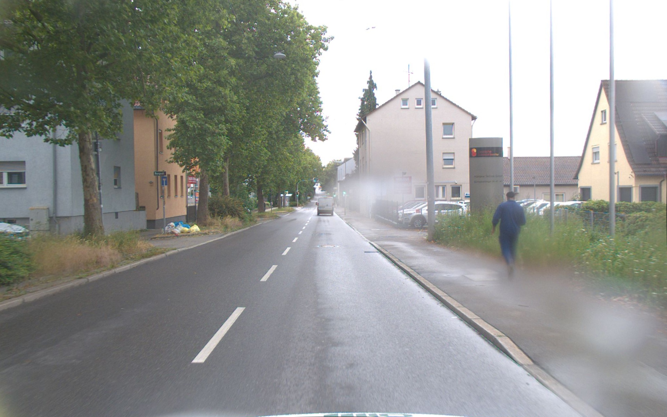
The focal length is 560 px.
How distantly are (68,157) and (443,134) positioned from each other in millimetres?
38032

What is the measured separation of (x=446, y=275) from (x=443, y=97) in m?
45.9

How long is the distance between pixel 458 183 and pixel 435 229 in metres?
34.7

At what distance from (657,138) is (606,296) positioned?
36.5 metres

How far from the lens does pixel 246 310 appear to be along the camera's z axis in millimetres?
8339

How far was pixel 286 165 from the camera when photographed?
68.3 meters

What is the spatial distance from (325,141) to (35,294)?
56980mm

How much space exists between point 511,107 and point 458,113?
3953 centimetres

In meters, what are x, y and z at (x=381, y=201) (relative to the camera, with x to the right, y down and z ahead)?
(3.36, -0.29, 44.68)

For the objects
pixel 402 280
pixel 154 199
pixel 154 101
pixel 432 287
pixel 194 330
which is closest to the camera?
pixel 194 330

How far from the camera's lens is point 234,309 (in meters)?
8.42

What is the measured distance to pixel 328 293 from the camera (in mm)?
9966

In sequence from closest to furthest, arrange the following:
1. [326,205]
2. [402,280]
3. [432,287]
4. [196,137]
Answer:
[432,287] < [402,280] < [196,137] < [326,205]

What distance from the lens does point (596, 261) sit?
9.80m

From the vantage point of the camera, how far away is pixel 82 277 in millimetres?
10904

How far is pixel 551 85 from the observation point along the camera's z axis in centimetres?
1424

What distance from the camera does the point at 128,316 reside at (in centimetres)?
780

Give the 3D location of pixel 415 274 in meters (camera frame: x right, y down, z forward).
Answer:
(1.67, 1.45, 12.25)

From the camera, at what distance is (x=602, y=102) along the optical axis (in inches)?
1703

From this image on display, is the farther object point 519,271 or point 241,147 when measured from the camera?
point 241,147

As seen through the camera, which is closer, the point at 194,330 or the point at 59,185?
the point at 194,330

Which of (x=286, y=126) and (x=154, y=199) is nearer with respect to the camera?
(x=154, y=199)

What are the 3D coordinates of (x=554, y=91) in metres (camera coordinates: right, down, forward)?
(5.49, -2.75, 14.25)
